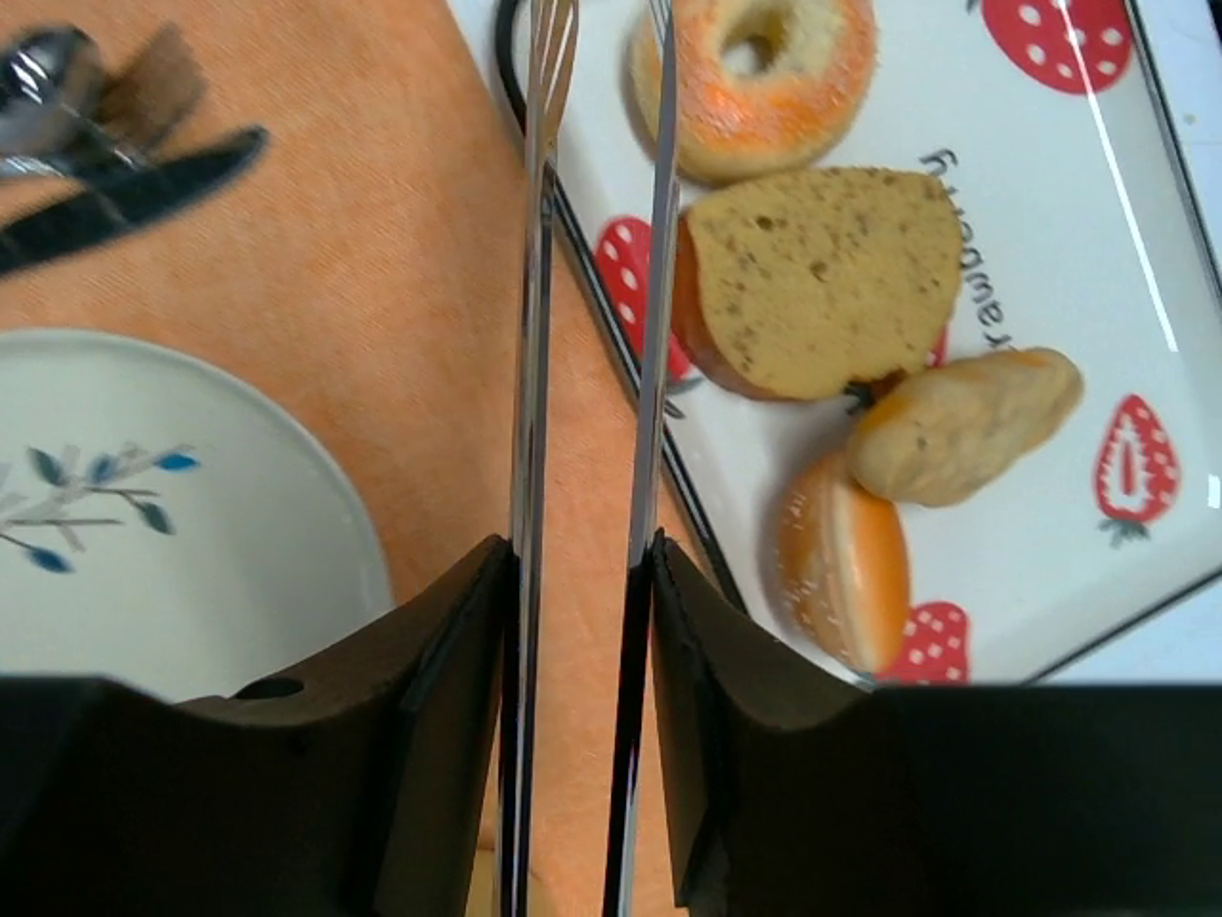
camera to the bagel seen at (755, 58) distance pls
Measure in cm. 27.5 centimetres.
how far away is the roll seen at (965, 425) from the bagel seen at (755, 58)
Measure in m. 0.155 metres.
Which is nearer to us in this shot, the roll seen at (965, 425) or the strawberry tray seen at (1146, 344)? The roll.
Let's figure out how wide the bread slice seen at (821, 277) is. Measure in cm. 11.5 centimetres.
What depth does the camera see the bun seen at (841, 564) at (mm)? 270 millimetres.
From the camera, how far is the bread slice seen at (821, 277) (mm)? 287 millimetres.
